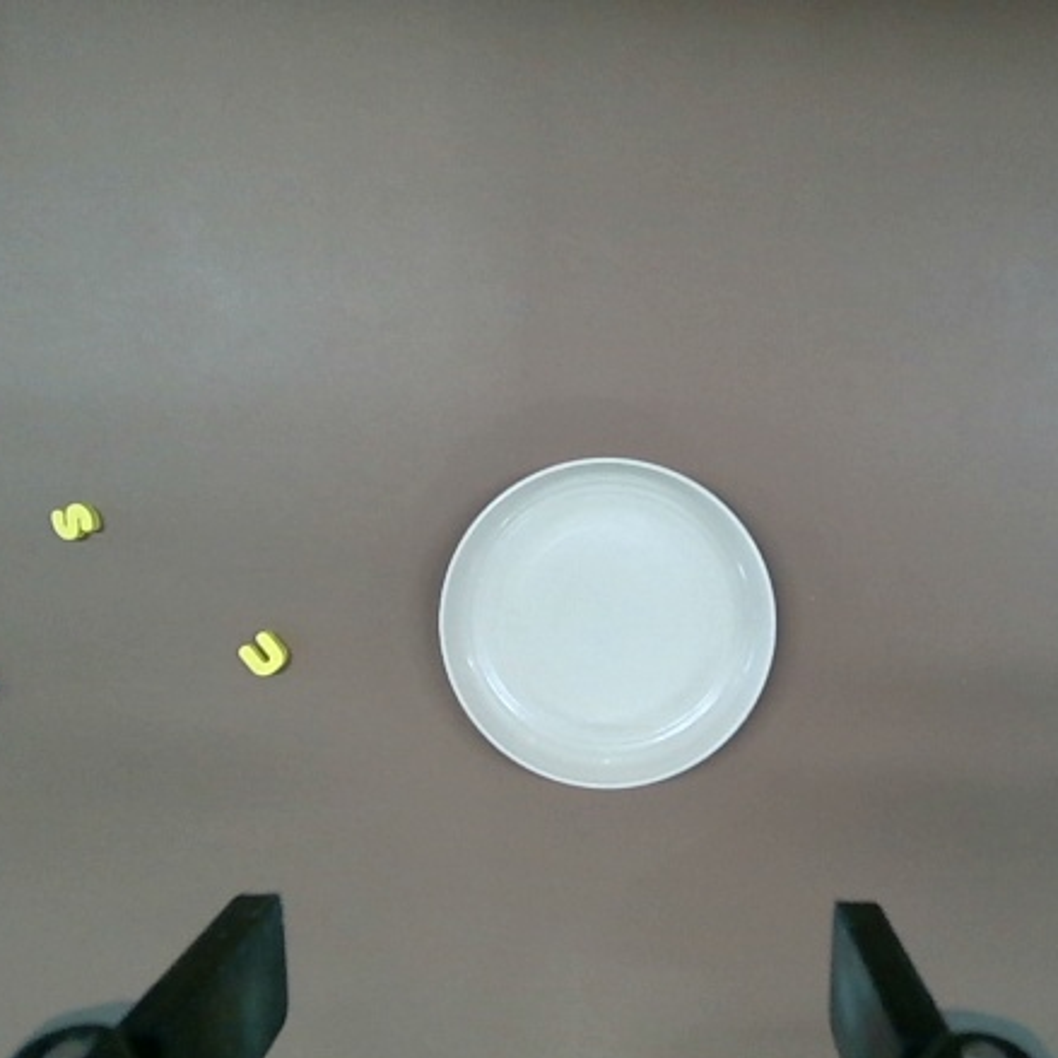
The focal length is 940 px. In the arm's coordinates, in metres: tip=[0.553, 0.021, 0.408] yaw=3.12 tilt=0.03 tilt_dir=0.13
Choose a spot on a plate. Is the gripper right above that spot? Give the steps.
Plate: at (608, 608)
Where the gripper would land: (623, 599)
Gap right in the image ≈ -0.010 m
Gap up in the image ≈ -0.005 m
Image right, in the arm's axes = (cos(yaw), sin(yaw)) = (cos(3.12), sin(3.12)) = (-1.000, 0.022)
Image up, in the arm's axes = (-sin(yaw), cos(yaw)) = (-0.022, -1.000)
Move = gap right × image right + gap up × image up = -0.010 × (-1.000, 0.022) + (-0.005) × (-0.022, -1.000) = (0.010, 0.005) m
New position = tip + move = (0.553, 0.021) + (0.010, 0.005) = (0.563, 0.026) m
Distance to move = √(0.010² + 0.005²) = 0.011 m
Lined up (within 0.02 m)? 0.011 < 0.02, so yes
